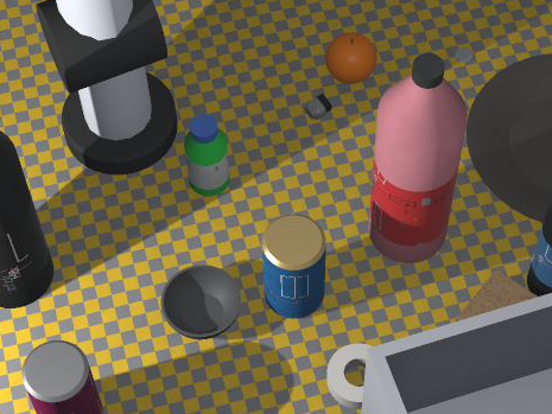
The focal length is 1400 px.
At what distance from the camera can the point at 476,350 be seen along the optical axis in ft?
4.506

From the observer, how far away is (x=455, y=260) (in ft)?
5.103

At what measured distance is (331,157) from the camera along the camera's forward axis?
1.626m

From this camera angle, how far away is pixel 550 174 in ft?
5.264

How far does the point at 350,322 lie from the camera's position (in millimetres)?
1519

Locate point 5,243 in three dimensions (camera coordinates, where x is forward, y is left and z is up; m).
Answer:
(1.415, 0.275, -0.037)

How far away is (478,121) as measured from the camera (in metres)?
1.629

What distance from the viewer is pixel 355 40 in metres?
1.641

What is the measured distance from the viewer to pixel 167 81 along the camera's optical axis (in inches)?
66.34

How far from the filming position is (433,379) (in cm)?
140.3
